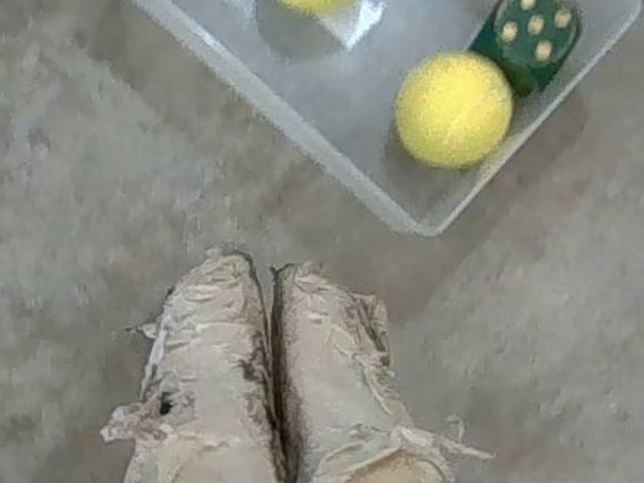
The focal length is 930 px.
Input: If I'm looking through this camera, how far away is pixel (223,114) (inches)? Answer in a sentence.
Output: I'd estimate 23.6 inches.
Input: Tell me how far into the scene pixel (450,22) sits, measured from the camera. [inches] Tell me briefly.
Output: 24.6 inches, roughly.
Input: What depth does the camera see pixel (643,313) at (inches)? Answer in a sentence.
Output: It's about 23.9 inches away.
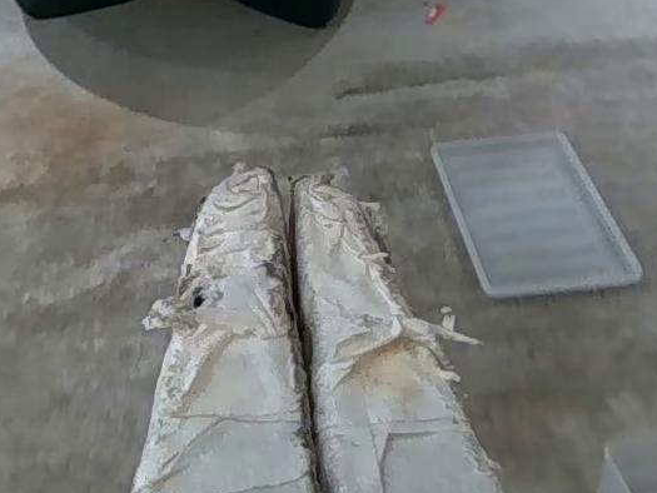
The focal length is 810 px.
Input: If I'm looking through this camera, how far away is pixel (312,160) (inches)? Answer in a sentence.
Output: I'd estimate 43.8 inches.
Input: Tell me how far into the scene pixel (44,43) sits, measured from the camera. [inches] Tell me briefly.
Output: 52.9 inches, roughly.
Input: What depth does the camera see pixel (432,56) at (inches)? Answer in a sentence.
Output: It's about 51.5 inches away.
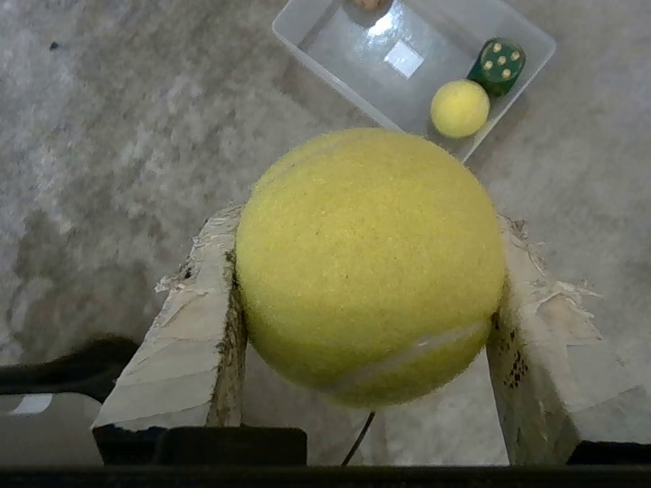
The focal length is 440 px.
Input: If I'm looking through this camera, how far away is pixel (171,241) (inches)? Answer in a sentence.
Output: I'd estimate 22.9 inches.
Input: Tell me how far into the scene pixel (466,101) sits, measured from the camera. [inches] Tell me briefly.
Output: 19.3 inches, roughly.
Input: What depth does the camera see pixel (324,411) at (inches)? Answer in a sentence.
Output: It's about 22.3 inches away.
